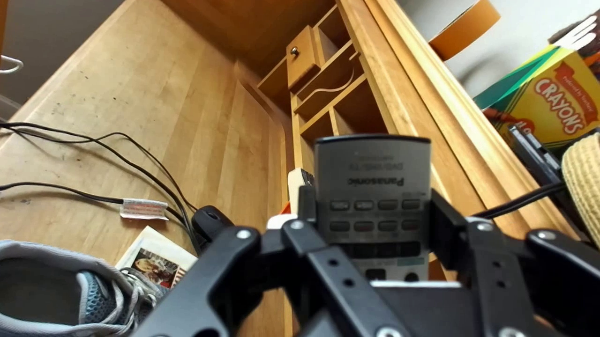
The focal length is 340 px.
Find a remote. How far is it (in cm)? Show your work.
Position in the image: (371, 166)
Opposite edges: (317, 207), (428, 207)
Span in the image = 428 - 317 = 111 px
Actual span ≈ 4.7 cm
Depth = focal length * actual span / span in the image = 340 * 4.7 / 111 = 14.4 cm
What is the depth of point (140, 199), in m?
0.491
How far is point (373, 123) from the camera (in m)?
0.627
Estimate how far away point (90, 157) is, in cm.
48.7
